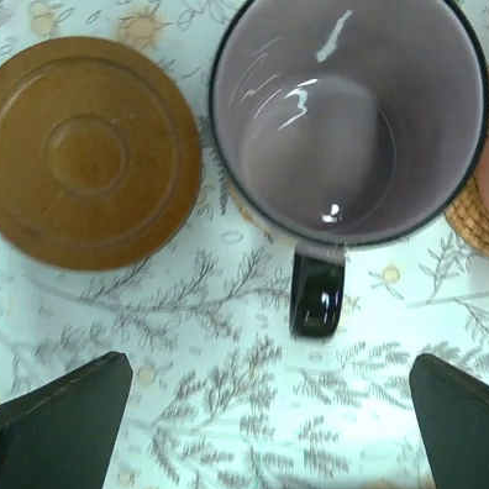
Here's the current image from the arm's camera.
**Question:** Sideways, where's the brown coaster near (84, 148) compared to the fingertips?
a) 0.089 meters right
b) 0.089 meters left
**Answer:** b

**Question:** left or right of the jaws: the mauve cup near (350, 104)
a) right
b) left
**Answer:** a

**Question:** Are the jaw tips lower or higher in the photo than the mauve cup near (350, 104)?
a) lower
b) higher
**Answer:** a

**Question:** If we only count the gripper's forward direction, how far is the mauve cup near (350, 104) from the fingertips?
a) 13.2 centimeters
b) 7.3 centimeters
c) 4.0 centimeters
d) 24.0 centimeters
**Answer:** a

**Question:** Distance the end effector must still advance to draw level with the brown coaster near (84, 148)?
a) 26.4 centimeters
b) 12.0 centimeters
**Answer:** b

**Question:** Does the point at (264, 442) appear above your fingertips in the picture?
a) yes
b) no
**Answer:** b

